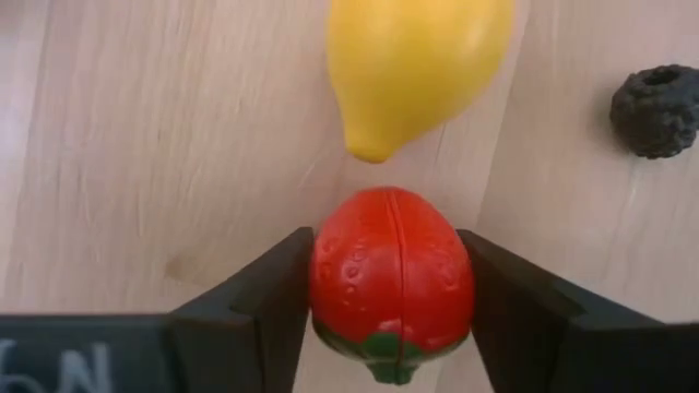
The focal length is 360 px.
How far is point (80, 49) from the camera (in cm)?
10.6
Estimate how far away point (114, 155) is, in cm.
10.9
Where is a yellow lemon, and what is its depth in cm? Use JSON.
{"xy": [415, 66], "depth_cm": 7.4}
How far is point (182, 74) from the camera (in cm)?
10.8
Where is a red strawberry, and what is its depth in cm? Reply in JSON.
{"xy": [390, 268], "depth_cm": 7.8}
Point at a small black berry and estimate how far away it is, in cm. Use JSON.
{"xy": [659, 109], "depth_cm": 9.8}
